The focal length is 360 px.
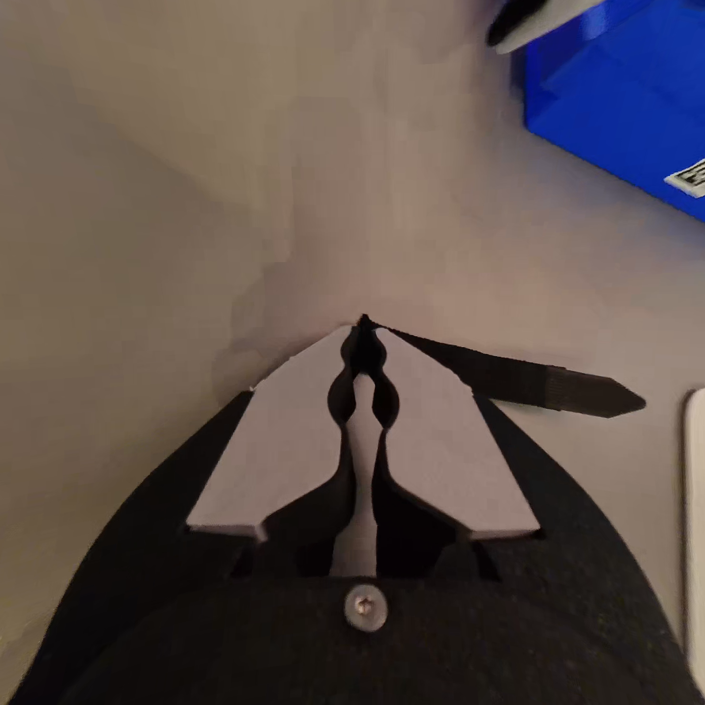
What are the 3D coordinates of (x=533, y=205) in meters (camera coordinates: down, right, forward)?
(-0.087, 0.108, 0.212)

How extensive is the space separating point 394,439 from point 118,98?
155mm

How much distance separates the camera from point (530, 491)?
6.8 centimetres

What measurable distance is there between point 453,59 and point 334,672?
10.60 inches

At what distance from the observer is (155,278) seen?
0.423ft

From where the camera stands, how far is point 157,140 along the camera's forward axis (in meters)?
0.137

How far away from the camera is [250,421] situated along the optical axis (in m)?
0.084

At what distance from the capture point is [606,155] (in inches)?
8.81

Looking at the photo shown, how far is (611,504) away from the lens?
19.4 centimetres

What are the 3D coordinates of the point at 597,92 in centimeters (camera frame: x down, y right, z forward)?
(-13.2, 12.5, 18.2)

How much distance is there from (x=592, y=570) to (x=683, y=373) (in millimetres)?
269

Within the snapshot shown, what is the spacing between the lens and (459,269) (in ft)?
0.599

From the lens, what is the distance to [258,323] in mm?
140

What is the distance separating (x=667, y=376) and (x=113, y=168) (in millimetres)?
325

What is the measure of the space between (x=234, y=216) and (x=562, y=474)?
5.49 inches

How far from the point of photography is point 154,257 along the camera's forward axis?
0.427 ft

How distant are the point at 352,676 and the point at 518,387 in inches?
6.32

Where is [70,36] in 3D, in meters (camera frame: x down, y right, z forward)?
(-0.111, -0.099, 0.132)
